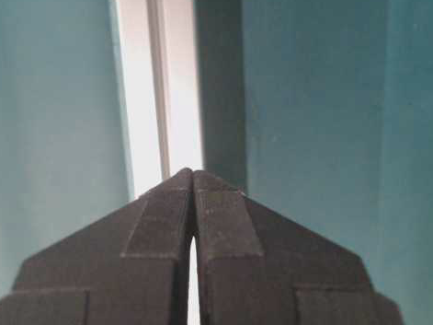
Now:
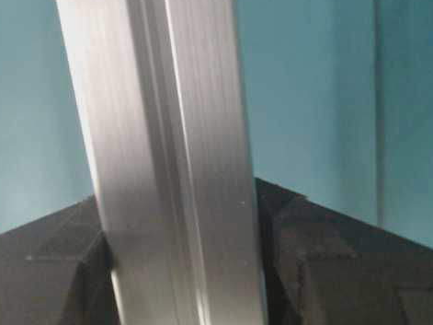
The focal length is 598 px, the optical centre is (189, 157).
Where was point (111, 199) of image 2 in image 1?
moved
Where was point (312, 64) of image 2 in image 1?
[417, 90]
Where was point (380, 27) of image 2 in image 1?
out of view
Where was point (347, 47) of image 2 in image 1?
out of view
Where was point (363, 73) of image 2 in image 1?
out of view
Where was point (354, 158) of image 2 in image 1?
out of view
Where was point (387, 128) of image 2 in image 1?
out of view
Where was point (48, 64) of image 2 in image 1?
out of view
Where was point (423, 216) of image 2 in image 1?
out of view
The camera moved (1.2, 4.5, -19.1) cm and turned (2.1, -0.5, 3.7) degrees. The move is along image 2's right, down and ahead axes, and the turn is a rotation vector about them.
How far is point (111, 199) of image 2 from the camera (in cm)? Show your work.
In image 1: it moved, so can't triangulate
Estimated depth ≈ 10.7 cm
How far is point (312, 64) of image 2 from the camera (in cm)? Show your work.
In image 1: (417, 90)
Lens distortion: small
Without the rotation = (417, 90) rotated by (-2.1, 0.5, -3.7) degrees = (418, 97)
Shift in x = 418 - 312 = 106 px
Pixels from centre = 418 - 189 = 229 px
Depth = (focal length × move right - pixels from centre × move ahead) / shift = (598 × 1.2 - 229 × (-19.1)) / 106 = (717.6 - (-4373.9)) / 106 = 5091.5 / 106 = 48.0 cm
